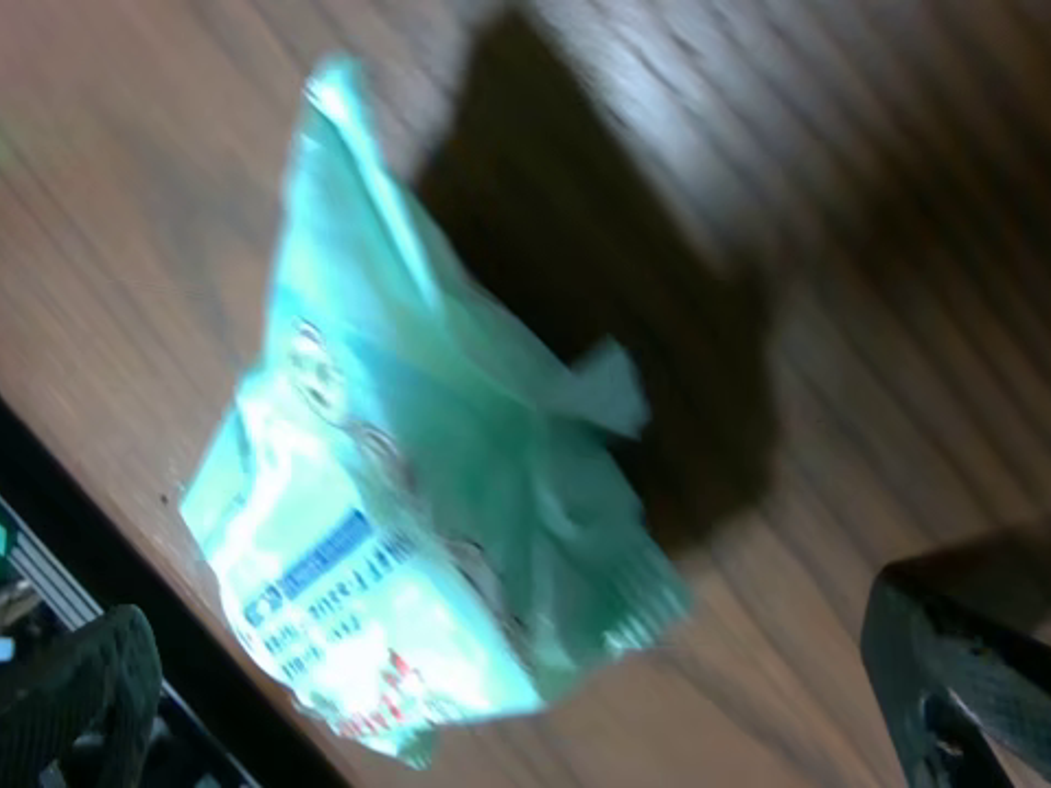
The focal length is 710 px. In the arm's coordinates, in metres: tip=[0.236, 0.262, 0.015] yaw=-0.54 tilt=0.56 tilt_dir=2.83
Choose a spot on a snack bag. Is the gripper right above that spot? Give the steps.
Snack bag: pixel (410, 506)
Going straight down, the gripper lands at: (493, 651)
Offset right in the image ≈ -0.010 m
Offset up in the image ≈ 0.023 m
Image right, in the arm's axes = (cos(yaw), sin(yaw)) = (cos(-0.54), sin(-0.54)) = (0.858, -0.514)
Image up, in the arm's axes = (-sin(yaw), cos(yaw)) = (0.514, 0.858)
Move = offset right · image right + offset up · image up = -0.010 · (0.858, -0.514) + 0.023 · (0.514, 0.858) = (0.003, 0.025) m
Target = tip + move = (0.236, 0.262) + (0.003, 0.025) = (0.239, 0.287) m
Length of the move = √(0.003² + 0.025²) = 0.025 m
Lined up (within 0.02 m)? 0.025 ≥ 0.02, so no
